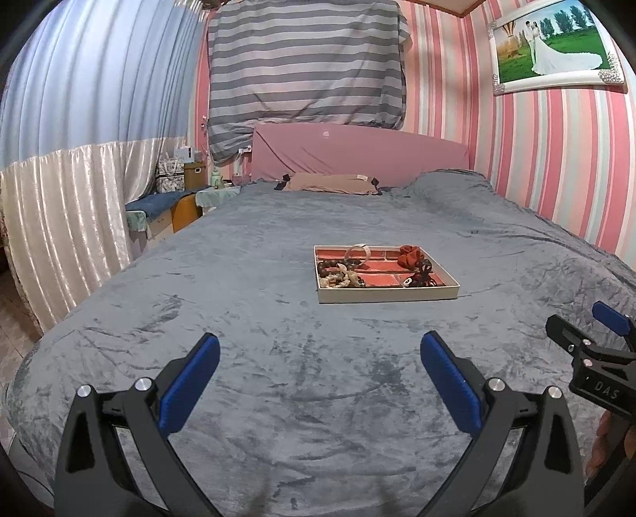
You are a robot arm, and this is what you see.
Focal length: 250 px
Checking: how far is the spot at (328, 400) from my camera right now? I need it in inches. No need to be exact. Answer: approx. 11in
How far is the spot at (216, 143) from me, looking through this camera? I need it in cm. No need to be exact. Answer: approx. 194cm
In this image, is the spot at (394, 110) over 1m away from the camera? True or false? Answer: true
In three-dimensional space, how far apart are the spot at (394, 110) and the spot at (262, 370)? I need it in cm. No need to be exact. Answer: approx. 218cm
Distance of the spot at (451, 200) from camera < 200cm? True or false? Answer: true
